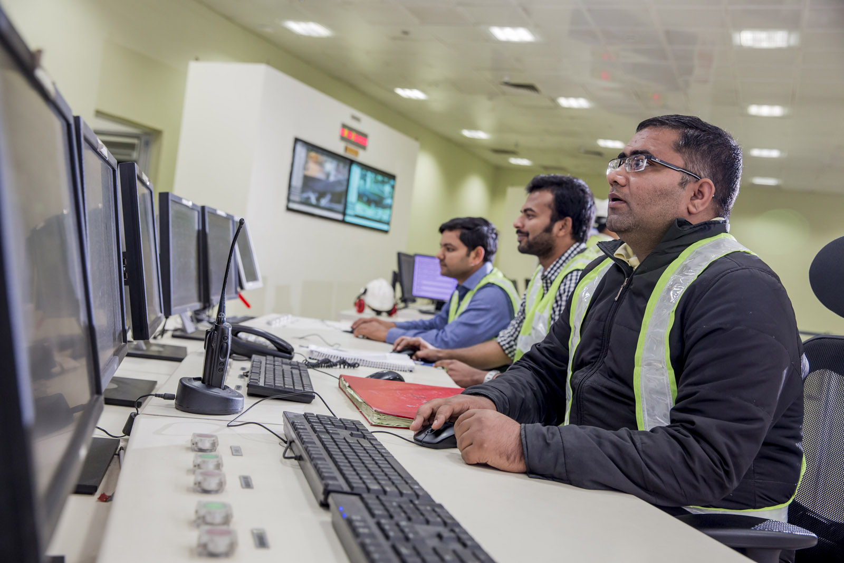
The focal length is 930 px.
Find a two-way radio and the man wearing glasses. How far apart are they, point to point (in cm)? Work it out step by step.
Two-way radio: pixel (214, 365), depth ≈ 156.1 cm
Man wearing glasses: pixel (658, 352), depth ≈ 161.3 cm
Gap in the image plane ≈ 75.9 cm
Depth gap = 161.3 − 156.1 = 5.2 cm
Distance = √(gap in the image plane² + depth gap²) = √(75.9² + 5.2²) = 76.1 cm
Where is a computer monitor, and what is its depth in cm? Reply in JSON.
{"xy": [104, 246], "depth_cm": 139.6}
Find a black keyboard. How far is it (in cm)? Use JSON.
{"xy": [345, 459], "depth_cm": 130.3}
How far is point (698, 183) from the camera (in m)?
1.77
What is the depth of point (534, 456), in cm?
144.3
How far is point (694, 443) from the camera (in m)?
1.43
